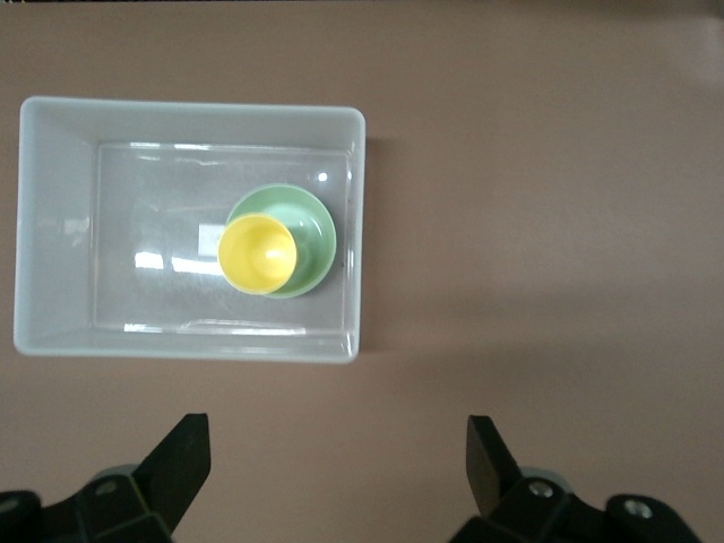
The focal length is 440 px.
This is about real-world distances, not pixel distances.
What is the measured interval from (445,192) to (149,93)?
0.360 metres

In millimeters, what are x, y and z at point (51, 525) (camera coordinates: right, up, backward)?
(-72, -57, -99)

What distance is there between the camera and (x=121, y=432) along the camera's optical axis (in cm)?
49.9

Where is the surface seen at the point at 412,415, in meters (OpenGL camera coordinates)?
(0.054, -0.162, -0.510)

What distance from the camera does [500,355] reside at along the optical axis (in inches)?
20.22

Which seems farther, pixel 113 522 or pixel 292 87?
pixel 292 87

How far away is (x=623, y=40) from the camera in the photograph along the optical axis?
519 mm

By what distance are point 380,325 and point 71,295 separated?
340 mm

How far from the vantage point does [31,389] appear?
0.495m

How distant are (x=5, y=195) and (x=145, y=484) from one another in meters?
0.539

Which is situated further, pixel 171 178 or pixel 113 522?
pixel 171 178

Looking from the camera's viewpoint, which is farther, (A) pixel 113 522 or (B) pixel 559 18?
(B) pixel 559 18

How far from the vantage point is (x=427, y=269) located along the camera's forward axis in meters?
0.511

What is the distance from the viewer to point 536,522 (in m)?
0.092

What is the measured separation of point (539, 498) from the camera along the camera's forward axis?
0.100 m

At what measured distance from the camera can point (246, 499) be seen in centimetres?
50.3

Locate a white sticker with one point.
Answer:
(212, 240)

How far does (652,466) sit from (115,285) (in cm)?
66.6
